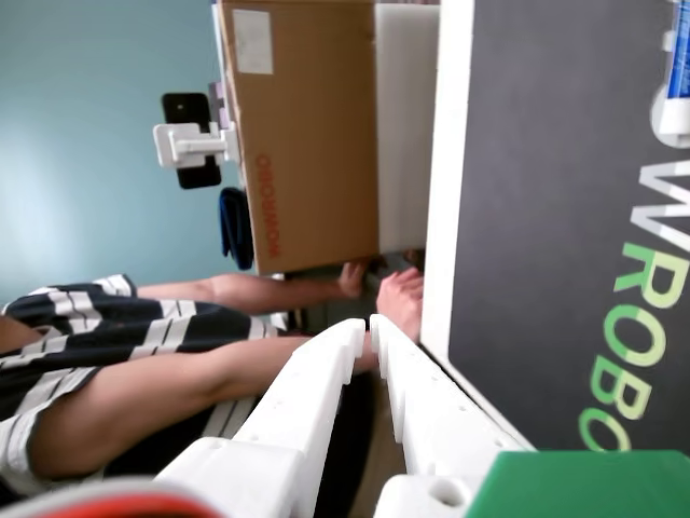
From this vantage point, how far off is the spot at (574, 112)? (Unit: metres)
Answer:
Around 0.263 m
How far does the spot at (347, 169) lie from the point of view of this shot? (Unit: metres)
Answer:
Around 0.764 m
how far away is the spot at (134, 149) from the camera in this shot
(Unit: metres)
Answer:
Around 2.342 m
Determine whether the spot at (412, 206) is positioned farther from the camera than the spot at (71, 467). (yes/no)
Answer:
Yes
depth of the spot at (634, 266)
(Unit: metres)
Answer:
Around 0.237 m
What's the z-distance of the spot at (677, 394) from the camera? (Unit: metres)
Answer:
Around 0.220 m
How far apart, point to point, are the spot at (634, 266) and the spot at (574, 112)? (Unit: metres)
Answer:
Around 0.113 m
